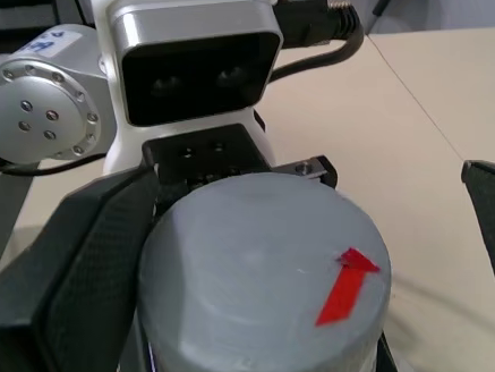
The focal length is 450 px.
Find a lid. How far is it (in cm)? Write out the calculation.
Pixel: (258, 289)
Edge pixels: (138, 293), (390, 293)
Apparent size = 390 - 138 = 252 px
Actual size: about 4.4 cm
Distance from the camera = focal length * actual size / apparent size = 450 * 4.4 / 252 = 7.9 cm
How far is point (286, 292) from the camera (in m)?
0.072
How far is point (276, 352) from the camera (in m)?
0.065
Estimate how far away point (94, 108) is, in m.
0.206
